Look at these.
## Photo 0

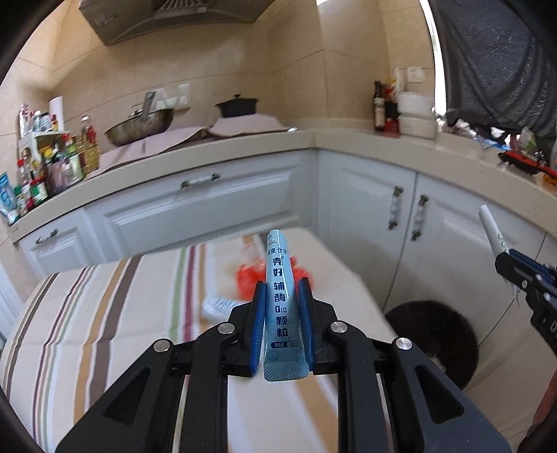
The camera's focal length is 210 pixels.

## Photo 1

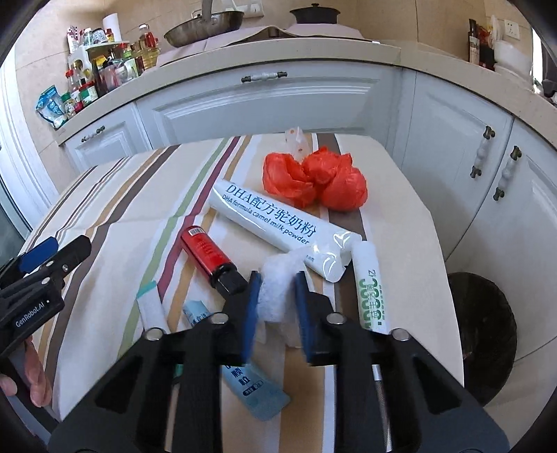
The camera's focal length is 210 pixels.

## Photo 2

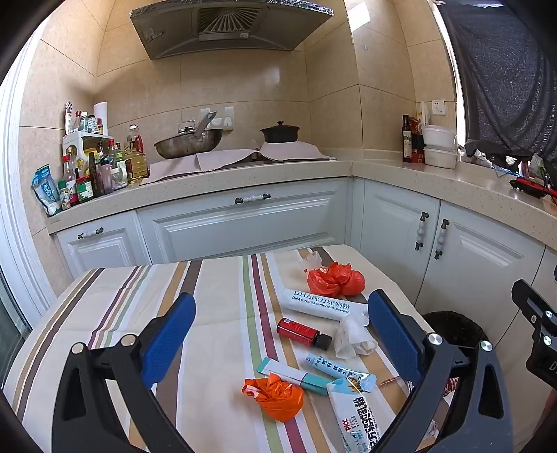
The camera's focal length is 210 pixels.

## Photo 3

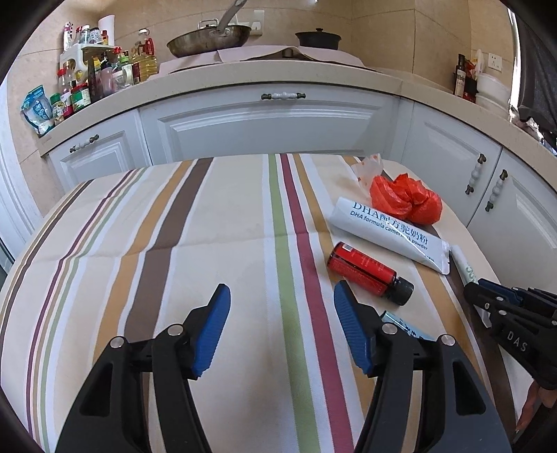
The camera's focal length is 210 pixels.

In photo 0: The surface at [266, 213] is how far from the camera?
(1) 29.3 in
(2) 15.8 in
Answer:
1
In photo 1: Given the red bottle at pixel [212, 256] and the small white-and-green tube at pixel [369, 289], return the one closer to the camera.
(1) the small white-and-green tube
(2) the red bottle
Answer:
1
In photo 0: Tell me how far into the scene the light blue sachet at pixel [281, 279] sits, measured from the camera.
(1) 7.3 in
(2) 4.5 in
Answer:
2
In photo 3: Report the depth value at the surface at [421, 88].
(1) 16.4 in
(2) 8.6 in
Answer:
1
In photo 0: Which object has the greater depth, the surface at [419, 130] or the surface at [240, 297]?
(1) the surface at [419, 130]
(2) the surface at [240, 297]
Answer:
1
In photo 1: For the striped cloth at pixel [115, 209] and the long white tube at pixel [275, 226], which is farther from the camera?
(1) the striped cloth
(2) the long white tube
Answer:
1
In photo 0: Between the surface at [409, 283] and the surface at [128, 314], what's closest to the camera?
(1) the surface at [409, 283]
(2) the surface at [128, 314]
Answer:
2
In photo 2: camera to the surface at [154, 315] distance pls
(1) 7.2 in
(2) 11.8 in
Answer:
2
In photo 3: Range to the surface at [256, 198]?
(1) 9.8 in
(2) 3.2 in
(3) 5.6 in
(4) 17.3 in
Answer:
1
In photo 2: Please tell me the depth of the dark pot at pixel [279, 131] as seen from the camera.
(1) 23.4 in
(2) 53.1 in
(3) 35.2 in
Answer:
3
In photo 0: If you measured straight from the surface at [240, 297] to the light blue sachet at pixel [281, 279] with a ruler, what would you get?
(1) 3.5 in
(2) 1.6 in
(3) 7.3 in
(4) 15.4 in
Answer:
3
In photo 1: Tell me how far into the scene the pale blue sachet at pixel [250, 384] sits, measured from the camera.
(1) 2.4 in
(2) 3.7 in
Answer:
2
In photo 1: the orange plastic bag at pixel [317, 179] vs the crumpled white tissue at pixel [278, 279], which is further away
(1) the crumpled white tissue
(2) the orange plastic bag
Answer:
2
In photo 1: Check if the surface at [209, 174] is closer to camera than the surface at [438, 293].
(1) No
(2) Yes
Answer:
1
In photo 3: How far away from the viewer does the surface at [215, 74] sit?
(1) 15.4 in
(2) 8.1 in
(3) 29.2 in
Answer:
1
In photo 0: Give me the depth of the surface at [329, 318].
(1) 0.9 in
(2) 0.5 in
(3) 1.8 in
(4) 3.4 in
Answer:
4
